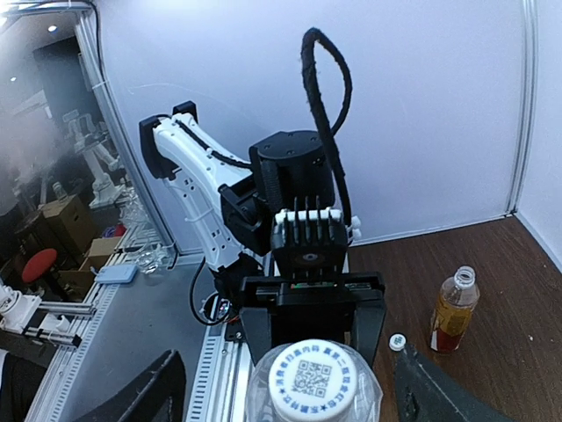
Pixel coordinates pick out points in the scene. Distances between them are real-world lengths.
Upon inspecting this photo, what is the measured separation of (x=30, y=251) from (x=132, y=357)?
7.138 feet

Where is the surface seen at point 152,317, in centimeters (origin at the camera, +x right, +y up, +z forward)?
(-32.6, -26.6, 65.0)

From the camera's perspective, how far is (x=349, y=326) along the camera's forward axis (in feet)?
0.626

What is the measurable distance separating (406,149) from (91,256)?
5.862 feet

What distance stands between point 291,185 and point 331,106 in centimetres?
43.5

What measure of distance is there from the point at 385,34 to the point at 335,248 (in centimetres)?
55.4

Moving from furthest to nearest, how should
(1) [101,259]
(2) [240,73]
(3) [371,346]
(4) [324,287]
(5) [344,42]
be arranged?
(1) [101,259], (2) [240,73], (5) [344,42], (4) [324,287], (3) [371,346]

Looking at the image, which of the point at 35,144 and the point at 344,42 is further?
the point at 35,144

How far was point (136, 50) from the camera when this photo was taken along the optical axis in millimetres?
528

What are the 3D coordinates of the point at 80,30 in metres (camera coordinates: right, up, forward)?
(-0.466, 0.406, 0.480)

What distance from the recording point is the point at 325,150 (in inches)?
5.68

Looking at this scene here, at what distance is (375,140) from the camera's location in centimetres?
63.7

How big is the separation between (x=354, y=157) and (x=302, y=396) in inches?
24.60

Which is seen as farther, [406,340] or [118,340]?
[118,340]

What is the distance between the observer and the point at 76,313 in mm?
685

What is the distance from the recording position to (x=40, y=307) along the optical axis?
0.703 metres

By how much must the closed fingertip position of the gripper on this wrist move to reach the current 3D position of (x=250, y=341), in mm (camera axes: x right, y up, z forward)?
(-23, -25, 75)

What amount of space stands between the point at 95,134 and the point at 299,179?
746 millimetres

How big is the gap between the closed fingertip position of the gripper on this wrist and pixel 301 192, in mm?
150

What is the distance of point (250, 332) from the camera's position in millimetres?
171

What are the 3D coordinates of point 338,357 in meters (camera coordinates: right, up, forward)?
(0.017, -0.048, 0.087)

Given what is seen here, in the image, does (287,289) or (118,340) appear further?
(118,340)

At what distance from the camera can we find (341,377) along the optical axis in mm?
83

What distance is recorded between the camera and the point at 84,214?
2.515 m

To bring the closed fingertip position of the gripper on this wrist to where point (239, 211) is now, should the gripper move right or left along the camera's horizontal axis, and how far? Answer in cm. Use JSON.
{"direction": "left", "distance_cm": 4.8}

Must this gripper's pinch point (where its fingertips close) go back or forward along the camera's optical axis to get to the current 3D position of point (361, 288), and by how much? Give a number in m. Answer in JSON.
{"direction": "forward", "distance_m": 0.098}

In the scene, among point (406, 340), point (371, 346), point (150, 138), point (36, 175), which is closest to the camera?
point (371, 346)
